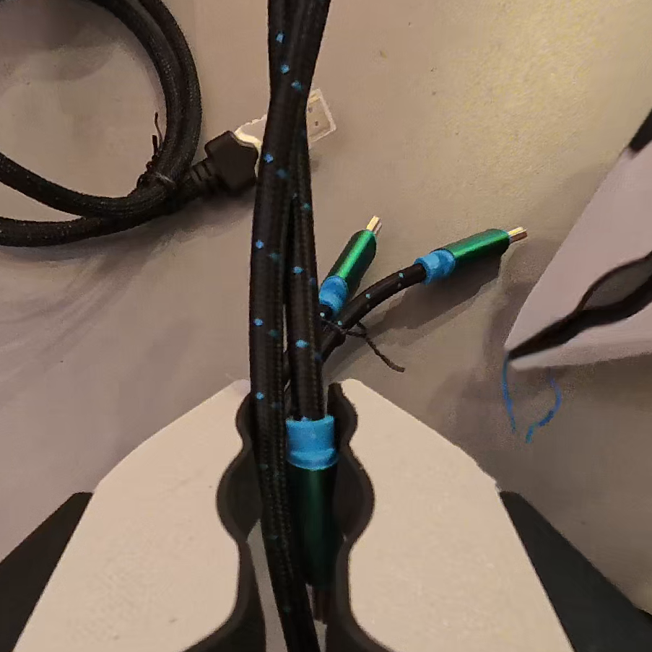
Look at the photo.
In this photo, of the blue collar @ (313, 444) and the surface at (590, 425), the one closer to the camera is the blue collar @ (313, 444).
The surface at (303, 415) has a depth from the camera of 4.4 in.
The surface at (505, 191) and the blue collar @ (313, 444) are 6.8 in apart.
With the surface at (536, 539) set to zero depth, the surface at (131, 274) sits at 5.7 in.
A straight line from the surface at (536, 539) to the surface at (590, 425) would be 6.1 in long.
